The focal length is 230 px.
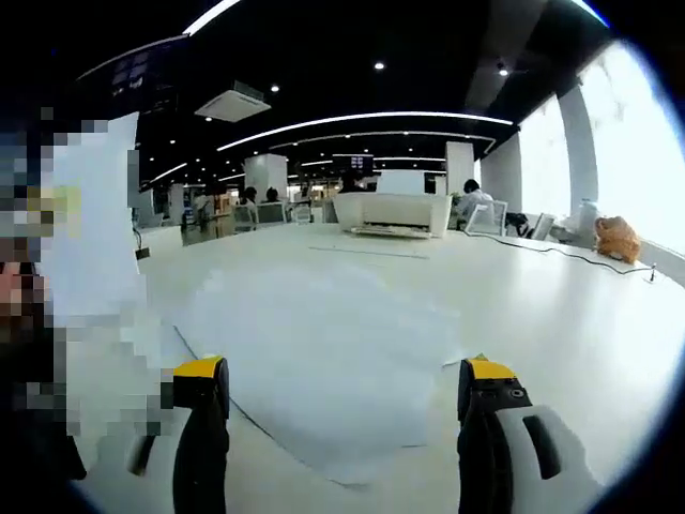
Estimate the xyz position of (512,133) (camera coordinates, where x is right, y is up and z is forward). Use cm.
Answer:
(363.6, 273.1, 321.8)

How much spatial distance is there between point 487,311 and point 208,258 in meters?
0.568

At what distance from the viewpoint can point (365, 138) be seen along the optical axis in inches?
202.37

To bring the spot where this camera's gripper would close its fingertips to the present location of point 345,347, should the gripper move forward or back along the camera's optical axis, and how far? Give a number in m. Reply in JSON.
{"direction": "forward", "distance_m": 0.049}

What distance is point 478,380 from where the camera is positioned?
7.3cm

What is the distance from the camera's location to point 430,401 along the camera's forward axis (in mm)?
114

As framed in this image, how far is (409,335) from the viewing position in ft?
0.623

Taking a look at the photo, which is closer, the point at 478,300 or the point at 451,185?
the point at 478,300

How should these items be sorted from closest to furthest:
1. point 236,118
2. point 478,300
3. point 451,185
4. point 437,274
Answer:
point 478,300
point 437,274
point 236,118
point 451,185

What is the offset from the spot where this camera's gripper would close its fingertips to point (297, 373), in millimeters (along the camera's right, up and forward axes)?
(-44, -25, 16)

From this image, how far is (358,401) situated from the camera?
4.67 inches

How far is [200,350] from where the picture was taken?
0.154 metres

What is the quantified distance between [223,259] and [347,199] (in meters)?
0.489

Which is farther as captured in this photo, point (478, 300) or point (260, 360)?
point (478, 300)

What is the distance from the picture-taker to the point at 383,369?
147 mm

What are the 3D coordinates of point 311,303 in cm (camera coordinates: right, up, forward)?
(-3.6, -5.1, 26.0)

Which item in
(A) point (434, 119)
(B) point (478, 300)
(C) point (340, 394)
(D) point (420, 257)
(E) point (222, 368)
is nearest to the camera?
(E) point (222, 368)

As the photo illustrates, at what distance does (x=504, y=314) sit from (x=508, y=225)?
3.278m

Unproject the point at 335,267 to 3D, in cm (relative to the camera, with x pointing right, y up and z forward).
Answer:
(-1.3, -1.2, 40.9)

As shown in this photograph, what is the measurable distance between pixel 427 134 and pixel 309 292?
5.461 metres

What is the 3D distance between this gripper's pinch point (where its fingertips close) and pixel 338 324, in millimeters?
86

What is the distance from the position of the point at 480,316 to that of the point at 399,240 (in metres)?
0.485

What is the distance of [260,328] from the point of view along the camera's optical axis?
7.95 inches

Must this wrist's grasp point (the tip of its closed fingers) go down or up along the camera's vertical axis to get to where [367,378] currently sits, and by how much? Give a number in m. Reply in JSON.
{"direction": "down", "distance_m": 0.026}

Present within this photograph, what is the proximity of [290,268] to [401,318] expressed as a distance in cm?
24.1

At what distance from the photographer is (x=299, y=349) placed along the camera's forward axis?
173 mm

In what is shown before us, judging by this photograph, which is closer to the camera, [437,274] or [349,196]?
[437,274]
